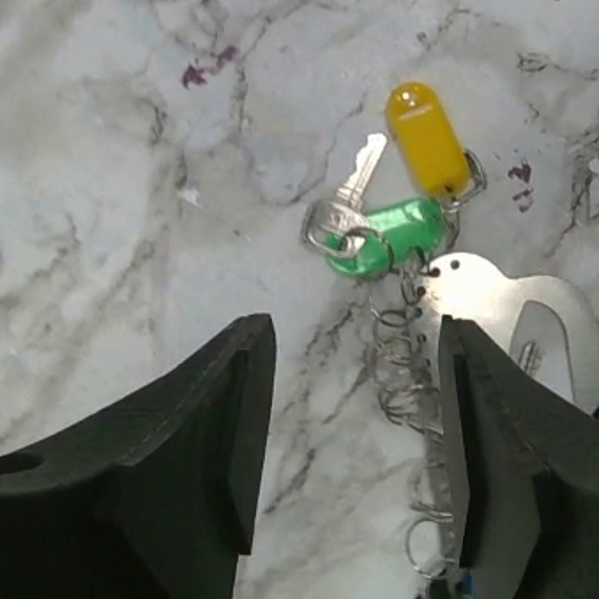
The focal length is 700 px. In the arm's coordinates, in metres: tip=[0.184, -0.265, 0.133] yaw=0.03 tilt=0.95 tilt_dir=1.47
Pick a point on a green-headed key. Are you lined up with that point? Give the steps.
Green-headed key: at (414, 223)
Going straight down, the gripper lands at: (311, 313)
Offset right in the picture ≈ 0.039 m
Offset up in the picture ≈ 0.035 m
Picture right, in the arm's axes = (cos(yaw), sin(yaw)) = (cos(0.03), sin(0.03)) = (1.000, 0.030)
Picture up, in the arm's axes = (-sin(yaw), cos(yaw)) = (-0.030, 1.000)
Move = offset right × picture right + offset up × picture up = 0.039 × (1.000, 0.030) + 0.035 × (-0.030, 1.000) = (0.038, 0.036) m
Target = tip + move = (0.184, -0.265) + (0.038, 0.036) = (0.222, -0.229) m
Length of the move = √(0.038² + 0.036²) = 0.052 m
Lined up (within 0.02 m)? 0.052 ≥ 0.02, so no
